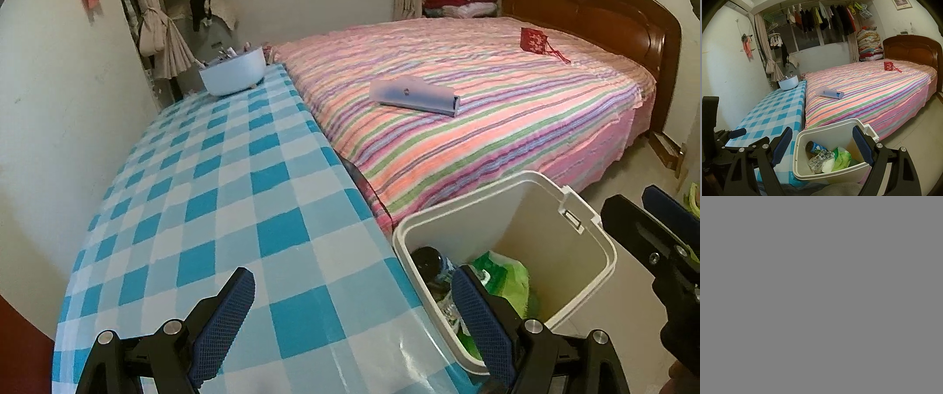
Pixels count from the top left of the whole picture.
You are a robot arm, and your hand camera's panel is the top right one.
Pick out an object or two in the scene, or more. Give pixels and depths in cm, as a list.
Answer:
- bin (831,176): 15.5 cm
- can (814,147): 28.5 cm

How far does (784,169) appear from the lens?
18.1 centimetres

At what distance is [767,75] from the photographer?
5.375 ft

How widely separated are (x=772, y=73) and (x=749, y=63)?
718 millimetres

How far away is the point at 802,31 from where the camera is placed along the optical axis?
2.189 m

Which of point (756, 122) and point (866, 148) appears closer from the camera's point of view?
point (866, 148)

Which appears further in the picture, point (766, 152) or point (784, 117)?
point (784, 117)

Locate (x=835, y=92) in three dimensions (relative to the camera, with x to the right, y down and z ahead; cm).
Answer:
(6.2, -4.6, 44.0)

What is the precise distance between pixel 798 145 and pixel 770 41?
2.151m

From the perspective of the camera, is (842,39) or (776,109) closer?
(776,109)

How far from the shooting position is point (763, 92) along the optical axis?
4.551 feet

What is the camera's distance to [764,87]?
4.722ft

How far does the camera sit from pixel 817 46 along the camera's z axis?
249.4 cm

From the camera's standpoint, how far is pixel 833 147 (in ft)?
1.086

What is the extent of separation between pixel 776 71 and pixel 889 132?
2105 mm

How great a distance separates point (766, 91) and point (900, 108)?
1.882 m

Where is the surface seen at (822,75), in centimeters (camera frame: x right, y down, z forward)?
(0.4, -33.7, 111.9)

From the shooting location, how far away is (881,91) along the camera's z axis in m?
0.429
